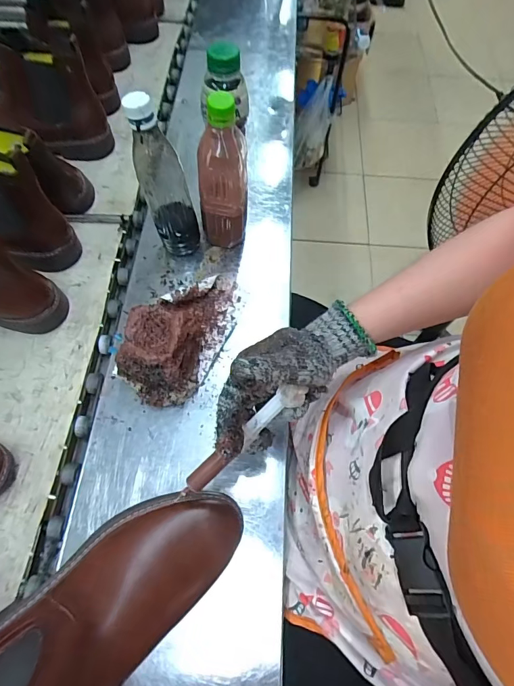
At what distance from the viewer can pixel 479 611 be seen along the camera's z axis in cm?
16.7

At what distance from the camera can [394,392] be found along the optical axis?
333 mm

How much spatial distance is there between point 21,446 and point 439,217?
0.61 m

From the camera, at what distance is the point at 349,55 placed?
1235 millimetres

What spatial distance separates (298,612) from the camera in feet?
1.26

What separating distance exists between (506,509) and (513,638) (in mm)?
47

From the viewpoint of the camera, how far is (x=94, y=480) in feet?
1.40

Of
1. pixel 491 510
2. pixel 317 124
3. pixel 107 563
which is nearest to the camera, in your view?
pixel 491 510

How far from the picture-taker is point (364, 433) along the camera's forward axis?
0.34 m

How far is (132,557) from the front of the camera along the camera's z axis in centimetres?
32.6

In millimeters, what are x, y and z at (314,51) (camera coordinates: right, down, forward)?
(183, -932, 1237)

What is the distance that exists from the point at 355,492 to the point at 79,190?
59.1cm

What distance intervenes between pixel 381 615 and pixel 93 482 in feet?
1.02

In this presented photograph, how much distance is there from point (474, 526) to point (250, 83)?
2.716 ft

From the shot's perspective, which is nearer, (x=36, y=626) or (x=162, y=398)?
(x=36, y=626)

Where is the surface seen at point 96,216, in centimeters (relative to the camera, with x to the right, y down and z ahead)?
(-26.5, -20.8, 63.7)

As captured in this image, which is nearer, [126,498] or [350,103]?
[126,498]

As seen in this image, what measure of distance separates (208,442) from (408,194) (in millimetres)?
1542

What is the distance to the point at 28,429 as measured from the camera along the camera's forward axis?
476mm

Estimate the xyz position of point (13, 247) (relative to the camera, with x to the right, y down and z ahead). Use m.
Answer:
(-0.339, -0.133, 0.538)

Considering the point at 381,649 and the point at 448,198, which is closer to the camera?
the point at 381,649

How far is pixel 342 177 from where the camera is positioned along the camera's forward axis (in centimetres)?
166.6

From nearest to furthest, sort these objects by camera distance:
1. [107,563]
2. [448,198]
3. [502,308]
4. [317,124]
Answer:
[502,308] < [107,563] < [448,198] < [317,124]
